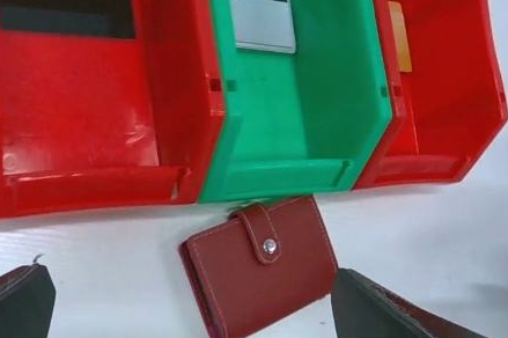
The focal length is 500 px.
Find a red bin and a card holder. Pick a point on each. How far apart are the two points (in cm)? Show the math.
Red bin: at (98, 85), depth ≈ 31.5 cm
Card holder: at (262, 266), depth ≈ 32.9 cm
Offset across the image ≈ 15.5 cm
Depth offset = 32.9 - 31.5 = 1.4 cm
Distance = √(offset across the image² + depth offset²) = √(15.5² + 1.4²) = 15.6 cm
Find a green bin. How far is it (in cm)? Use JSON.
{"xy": [309, 94], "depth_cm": 37.3}
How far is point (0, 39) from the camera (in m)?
0.292
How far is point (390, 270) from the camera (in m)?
0.406
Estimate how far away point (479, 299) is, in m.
0.449
